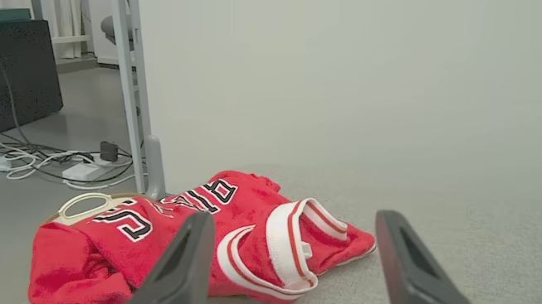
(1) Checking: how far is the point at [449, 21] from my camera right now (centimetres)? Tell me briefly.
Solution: Looks like 76.1 centimeters.
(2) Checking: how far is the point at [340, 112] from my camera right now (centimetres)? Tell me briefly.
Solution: Looks like 90.0 centimeters.
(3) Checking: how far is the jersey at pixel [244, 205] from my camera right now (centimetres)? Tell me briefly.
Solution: Looks like 38.5 centimeters.
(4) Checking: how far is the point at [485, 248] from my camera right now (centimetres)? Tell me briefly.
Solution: Looks like 36.0 centimeters.
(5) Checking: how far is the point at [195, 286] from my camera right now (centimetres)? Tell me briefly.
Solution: Looks like 8.3 centimeters.
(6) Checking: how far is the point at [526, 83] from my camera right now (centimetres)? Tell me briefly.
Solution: Looks like 73.6 centimeters.
